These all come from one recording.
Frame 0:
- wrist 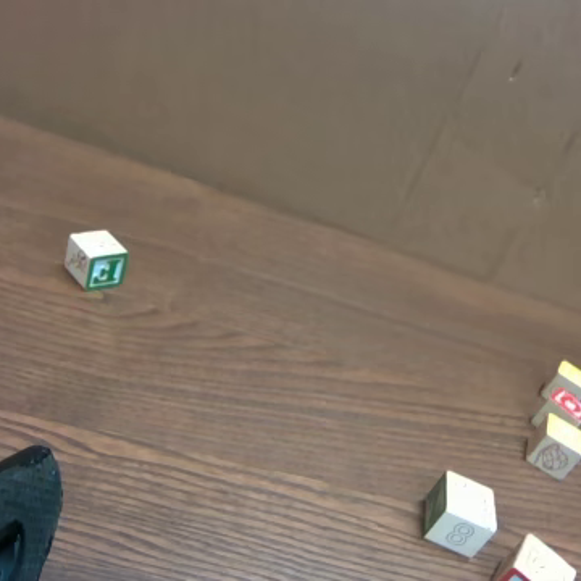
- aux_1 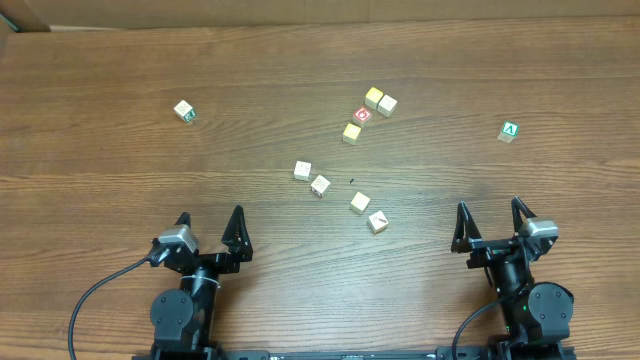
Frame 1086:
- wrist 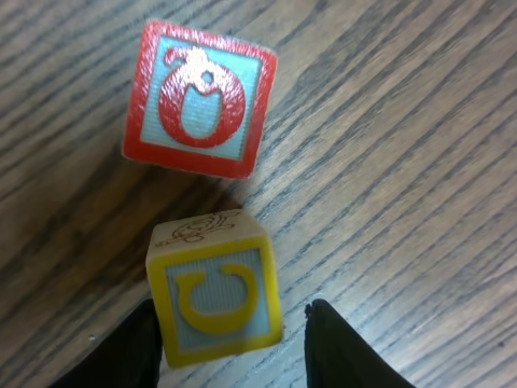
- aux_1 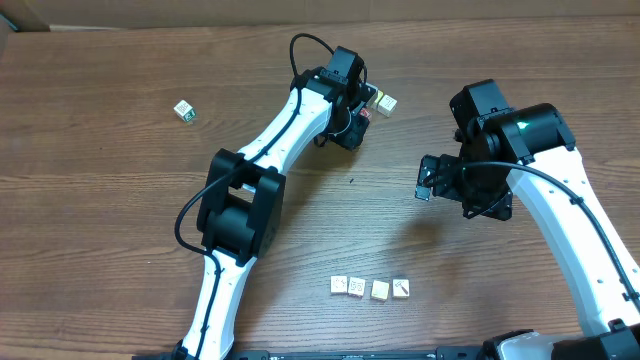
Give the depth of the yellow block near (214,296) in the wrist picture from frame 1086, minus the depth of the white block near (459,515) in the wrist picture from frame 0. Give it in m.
-0.203m.
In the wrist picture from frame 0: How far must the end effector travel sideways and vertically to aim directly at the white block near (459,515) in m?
0.072m right, 0.164m down.
